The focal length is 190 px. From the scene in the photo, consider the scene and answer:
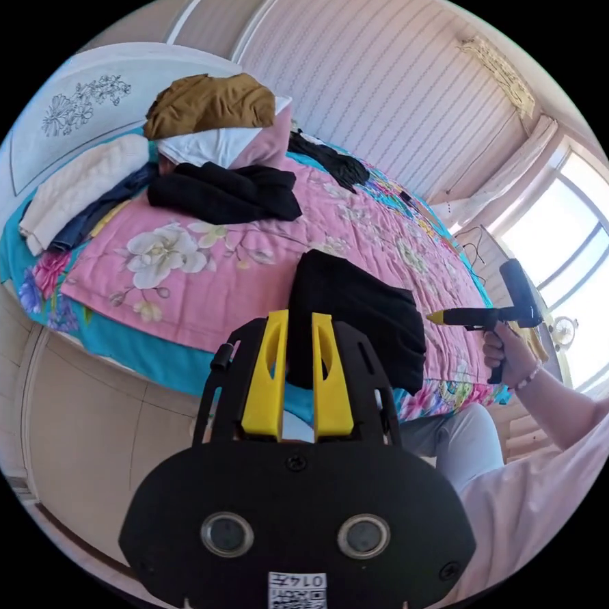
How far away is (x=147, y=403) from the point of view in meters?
0.560

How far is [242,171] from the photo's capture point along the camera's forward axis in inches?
16.14

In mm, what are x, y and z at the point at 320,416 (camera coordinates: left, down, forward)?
(-6, 41, 63)

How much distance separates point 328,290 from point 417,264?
0.536 metres

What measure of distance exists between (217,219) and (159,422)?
2.567 feet

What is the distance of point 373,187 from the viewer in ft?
3.521

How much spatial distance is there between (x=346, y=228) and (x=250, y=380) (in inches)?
22.32

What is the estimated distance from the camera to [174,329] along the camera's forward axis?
0.234m

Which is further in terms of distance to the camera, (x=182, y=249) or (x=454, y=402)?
(x=454, y=402)

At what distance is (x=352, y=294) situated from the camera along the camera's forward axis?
33.4cm

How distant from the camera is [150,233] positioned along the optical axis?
259 mm

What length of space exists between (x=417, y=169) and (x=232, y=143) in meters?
2.212

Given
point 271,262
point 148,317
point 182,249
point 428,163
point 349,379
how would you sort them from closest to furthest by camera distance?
point 349,379 → point 148,317 → point 182,249 → point 271,262 → point 428,163

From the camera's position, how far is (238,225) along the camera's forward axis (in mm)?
353

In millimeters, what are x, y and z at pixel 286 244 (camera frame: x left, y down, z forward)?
(38, -123, 383)

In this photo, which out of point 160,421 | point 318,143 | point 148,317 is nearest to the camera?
point 148,317

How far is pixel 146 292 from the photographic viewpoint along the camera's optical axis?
225 millimetres

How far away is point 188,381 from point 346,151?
7.336 ft

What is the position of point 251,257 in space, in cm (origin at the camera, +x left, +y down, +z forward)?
(9.4, -8.4, 32.9)

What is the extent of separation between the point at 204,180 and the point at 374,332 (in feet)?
1.454

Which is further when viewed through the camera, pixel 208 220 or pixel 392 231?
pixel 392 231

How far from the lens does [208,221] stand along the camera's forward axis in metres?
0.320

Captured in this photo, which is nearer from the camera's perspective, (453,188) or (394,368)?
(394,368)
